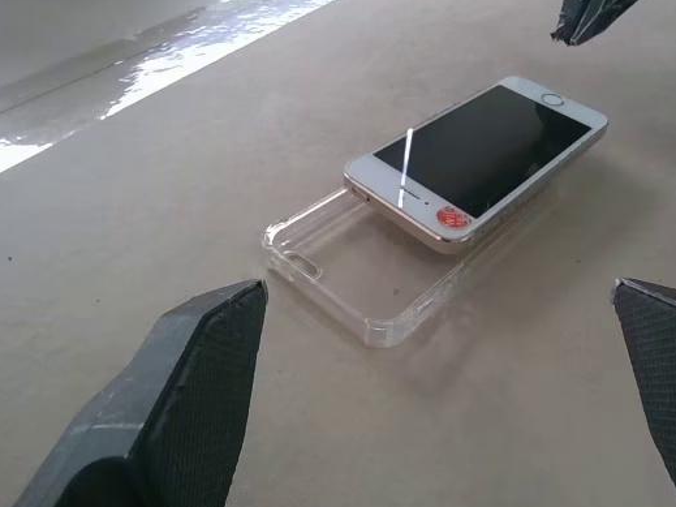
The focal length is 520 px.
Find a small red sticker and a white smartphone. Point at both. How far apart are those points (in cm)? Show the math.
Small red sticker: at (450, 217), depth ≈ 17.4 cm
White smartphone: at (452, 177), depth ≈ 18.9 cm
Gap across the image ≈ 1.6 cm
Depth gap = 18.9 - 17.4 = 1.5 cm
Distance = sqrt(gap across the image^2 + depth gap^2) = sqrt(1.6^2 + 1.5^2) = 2.2 cm
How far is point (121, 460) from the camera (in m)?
0.055
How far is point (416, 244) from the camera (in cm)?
18.5
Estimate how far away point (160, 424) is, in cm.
6.0
